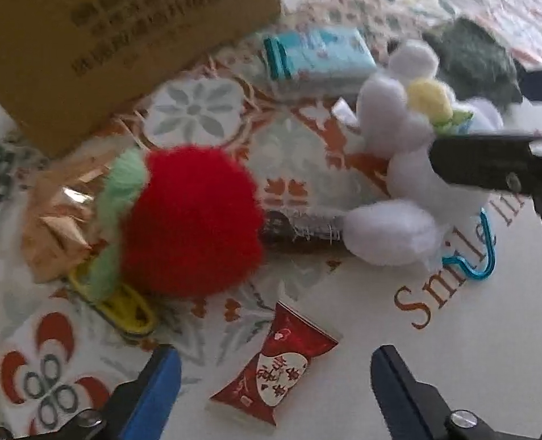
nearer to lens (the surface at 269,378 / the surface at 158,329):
surface at 269,378
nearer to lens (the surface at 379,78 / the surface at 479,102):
surface at 379,78
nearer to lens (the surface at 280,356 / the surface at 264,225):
surface at 280,356
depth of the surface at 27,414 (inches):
6.0
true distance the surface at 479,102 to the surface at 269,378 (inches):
8.4
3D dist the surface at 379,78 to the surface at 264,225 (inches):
3.6
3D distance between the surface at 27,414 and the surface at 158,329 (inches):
4.4
